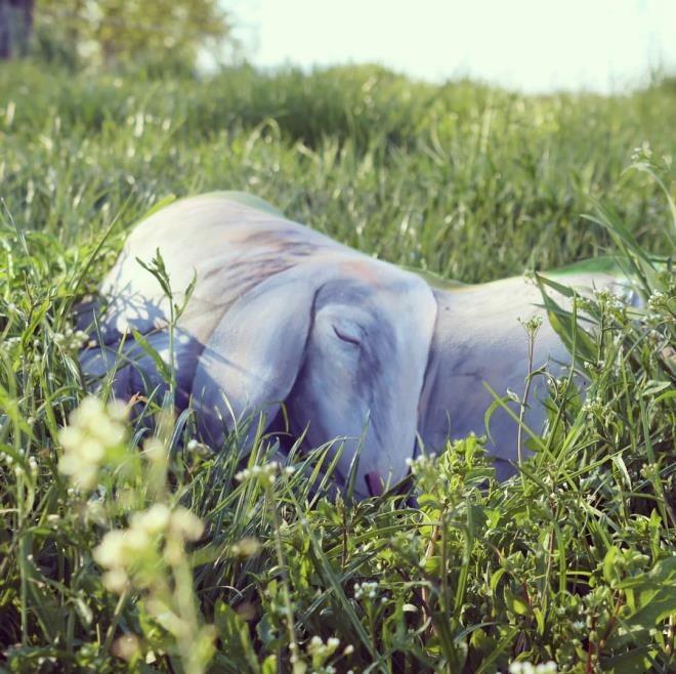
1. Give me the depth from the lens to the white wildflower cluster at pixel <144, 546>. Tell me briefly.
Maybe 18.8 inches.
